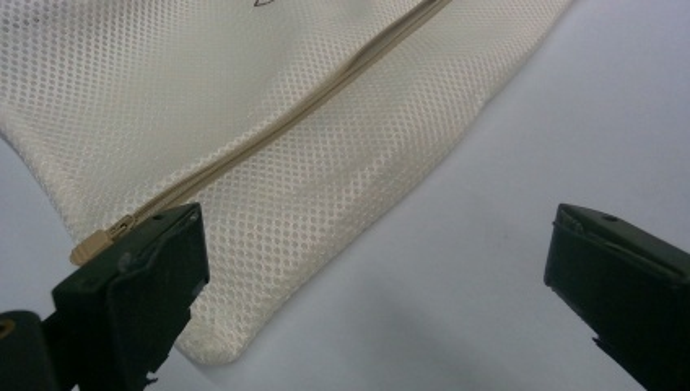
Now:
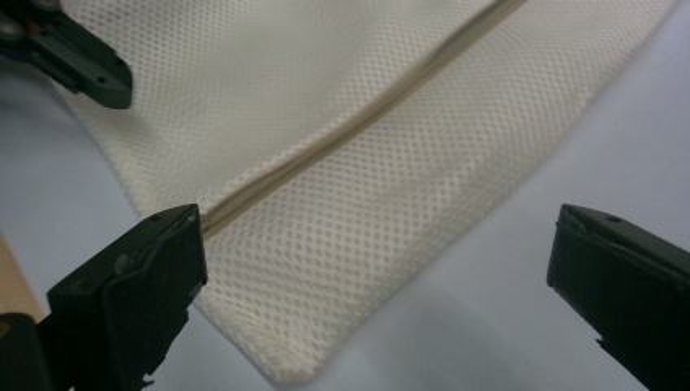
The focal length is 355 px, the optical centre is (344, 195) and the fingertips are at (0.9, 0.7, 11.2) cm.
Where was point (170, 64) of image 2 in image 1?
[96, 68]
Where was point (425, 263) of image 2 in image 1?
[340, 248]
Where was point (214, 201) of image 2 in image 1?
[142, 202]
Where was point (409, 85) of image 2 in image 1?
[329, 89]
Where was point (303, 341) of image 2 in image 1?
[228, 325]
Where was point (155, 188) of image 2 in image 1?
[82, 192]
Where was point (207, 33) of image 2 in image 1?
[135, 40]
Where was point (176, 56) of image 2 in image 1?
[103, 60]
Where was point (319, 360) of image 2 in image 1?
[243, 342]
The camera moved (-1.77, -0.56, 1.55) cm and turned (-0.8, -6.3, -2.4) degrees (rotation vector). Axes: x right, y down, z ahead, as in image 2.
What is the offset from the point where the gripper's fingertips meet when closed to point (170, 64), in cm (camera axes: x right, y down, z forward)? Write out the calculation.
Match in image 1: (96, 68)
Lens distortion: small
Without the rotation = (96, 68) rotated by (0.8, 6.3, 2.4) degrees = (154, 62)
Shift in x = 154 - 170 = -16 px
Pixels from centre = 154 - 344 = -190 px
Depth = (focal length * move right - pixels from centre * move ahead) / shift = (355 * (-1.77) - (-190) * 1.55) / (-16) = (-628.35 - (-294.5)) / (-16) = -333.85 / (-16) = 20.9 cm
Right of the camera ≈ -10.4 cm
Down from the camera ≈ -7.8 cm
From the fingertips = (right, down, depth) - fingertips = (-10.4, -7.8, 20.9) - (0.9, 0.7, 11.2) = (-11.3, -8.5, 9.7) cm
Between the fingers? no
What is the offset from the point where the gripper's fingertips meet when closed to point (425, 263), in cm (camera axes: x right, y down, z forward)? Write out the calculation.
Match in image 1: (340, 248)
Lens distortion: small
Without the rotation = (340, 248) rotated by (0.8, 6.3, 2.4) degrees = (377, 244)
Shift in x = 377 - 425 = -48 px
Pixels from centre = 377 - 344 = 33 px
Depth = (focal length * move right - pixels from centre * move ahead) / shift = (355 * (-1.77) - 33 * 1.55) / (-48) = (-628.35 - 51.15) / (-48) = -679.5 / (-48) = 14.2 cm
Right of the camera = (x - centre x) * depth / focal length = (425 - 344) * 14.2 / 355 = 3.2 cm
Down from the camera = (y - centre y) * depth / focal length = (263 - 195) * 14.2 / 355 = 2.7 cm
From the fingertips = (right, down, depth) - fingertips = (3.2, 2.7, 14.2) - (0.9, 0.7, 11.2) = (2.3, 2.0, 3.0) cm
Between the fingers? no
